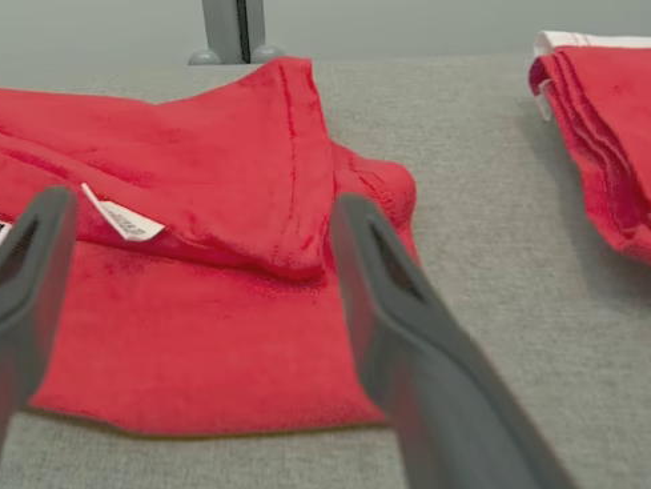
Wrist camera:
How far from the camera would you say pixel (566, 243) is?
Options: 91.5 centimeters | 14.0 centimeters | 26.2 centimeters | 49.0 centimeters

26.2 centimeters

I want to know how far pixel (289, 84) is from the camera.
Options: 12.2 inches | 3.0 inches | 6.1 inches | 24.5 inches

12.2 inches

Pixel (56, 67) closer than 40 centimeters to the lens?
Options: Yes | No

No

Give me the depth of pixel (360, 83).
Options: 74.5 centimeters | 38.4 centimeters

38.4 centimeters

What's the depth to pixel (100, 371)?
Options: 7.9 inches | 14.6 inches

7.9 inches

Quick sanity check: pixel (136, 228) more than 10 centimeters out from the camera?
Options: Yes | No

Yes

